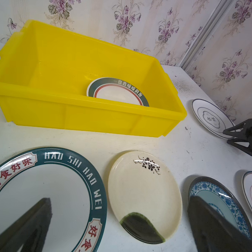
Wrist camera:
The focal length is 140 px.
- hey which is further back, the point at (x=75, y=63) or the lettered plate at pixel (x=44, y=185)
Reply in plain English.
- The point at (x=75, y=63), I'd say.
- i need the depth for the point at (x=243, y=21)
Reply in plain English.
- It's about 61.1 cm away.
- checking depth order, the point at (x=152, y=103) or the point at (x=166, y=70) nearer the camera? Reply in plain English.
- The point at (x=152, y=103) is the nearer one.
- How far does the point at (x=107, y=238) lie from the point of view of this shot? Reply in plain English.
- 21.7 cm from the camera.
- I want to know how far the point at (x=157, y=79) is from the camera. Reply in plain English.
- It's about 42.9 cm away.
- Could you estimate how far the point at (x=226, y=187) is from the camera? Reply in plain English.
- I'd say 37.5 cm.
- In the actual world, the point at (x=152, y=103) is how far from the lettered plate at pixel (x=44, y=185)? Reply in plain English.
- The distance is about 33.9 cm.
